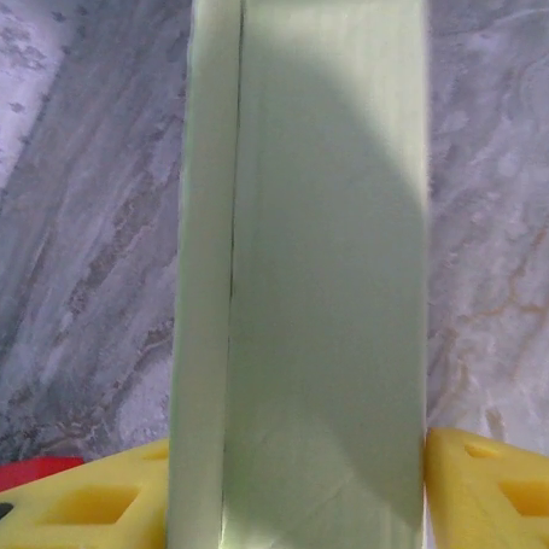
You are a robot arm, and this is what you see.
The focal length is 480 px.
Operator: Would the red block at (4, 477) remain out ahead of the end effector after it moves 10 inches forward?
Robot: nope
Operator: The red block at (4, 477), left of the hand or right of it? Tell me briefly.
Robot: left
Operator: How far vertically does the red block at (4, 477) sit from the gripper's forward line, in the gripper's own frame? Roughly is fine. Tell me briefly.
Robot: 6 inches down in the tool frame.
